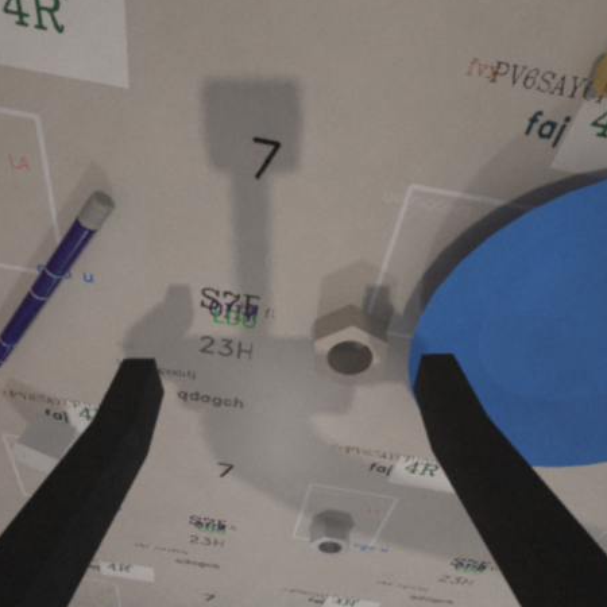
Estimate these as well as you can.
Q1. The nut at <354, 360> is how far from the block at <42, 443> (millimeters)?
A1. 187

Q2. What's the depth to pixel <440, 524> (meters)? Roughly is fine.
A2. 0.31

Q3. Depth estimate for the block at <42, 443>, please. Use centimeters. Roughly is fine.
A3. 25

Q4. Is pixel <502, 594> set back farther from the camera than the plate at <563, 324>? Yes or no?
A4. yes

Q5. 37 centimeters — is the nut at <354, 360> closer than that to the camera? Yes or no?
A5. yes

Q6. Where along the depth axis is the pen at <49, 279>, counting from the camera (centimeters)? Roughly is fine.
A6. 20

